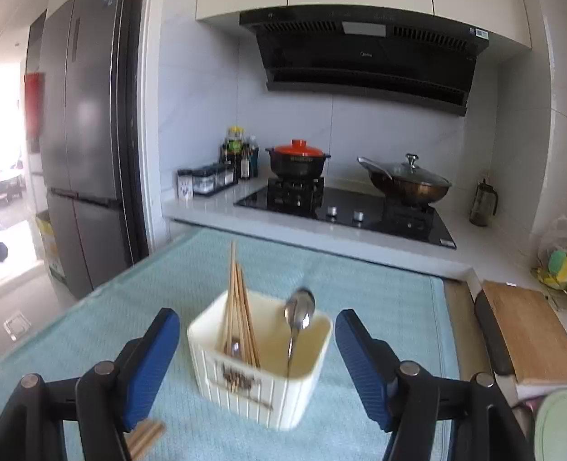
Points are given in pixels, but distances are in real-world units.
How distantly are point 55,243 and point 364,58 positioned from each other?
200.6cm

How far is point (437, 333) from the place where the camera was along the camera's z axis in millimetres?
492

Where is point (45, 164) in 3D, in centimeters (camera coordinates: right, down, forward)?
(-133.7, -39.1, 111.9)

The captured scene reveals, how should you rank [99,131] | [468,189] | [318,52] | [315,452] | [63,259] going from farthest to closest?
[63,259], [468,189], [318,52], [99,131], [315,452]

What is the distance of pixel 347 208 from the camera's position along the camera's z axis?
985 mm

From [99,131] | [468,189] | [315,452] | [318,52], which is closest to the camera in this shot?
[315,452]

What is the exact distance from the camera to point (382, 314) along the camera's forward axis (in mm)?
553

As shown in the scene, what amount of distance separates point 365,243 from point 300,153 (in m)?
0.41

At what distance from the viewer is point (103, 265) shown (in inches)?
44.35

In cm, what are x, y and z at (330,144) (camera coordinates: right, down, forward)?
(22.2, -39.4, 123.4)

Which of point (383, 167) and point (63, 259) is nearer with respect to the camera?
point (383, 167)

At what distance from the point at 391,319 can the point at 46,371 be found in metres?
0.68

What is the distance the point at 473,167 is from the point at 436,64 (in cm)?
48.9

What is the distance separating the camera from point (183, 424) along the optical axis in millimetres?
294

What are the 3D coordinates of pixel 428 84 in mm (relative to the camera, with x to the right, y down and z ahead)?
(585, -570, 880)

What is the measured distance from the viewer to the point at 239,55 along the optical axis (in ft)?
3.93

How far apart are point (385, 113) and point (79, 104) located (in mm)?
1331

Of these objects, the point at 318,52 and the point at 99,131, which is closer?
the point at 99,131

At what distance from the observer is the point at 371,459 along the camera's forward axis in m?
0.26

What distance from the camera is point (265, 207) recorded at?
3.068ft

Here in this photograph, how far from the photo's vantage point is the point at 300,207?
0.96m

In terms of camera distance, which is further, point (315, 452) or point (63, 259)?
point (63, 259)

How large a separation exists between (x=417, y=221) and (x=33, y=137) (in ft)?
6.58
